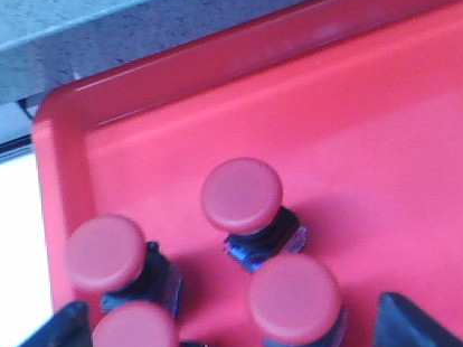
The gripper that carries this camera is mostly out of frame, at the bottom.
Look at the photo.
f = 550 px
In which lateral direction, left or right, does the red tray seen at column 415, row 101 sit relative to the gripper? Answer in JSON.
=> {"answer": "right"}
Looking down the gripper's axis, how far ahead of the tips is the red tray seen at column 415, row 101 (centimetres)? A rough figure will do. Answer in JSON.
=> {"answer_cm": 25}
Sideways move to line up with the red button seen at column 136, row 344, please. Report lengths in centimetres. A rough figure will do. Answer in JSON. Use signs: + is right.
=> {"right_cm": -4}
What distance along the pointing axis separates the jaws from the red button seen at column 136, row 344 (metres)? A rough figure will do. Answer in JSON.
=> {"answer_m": 0.09}
